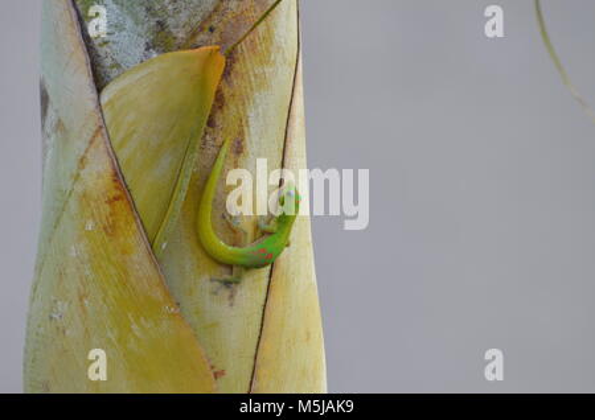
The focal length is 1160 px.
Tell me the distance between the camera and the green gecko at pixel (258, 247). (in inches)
approximately 21.7 in
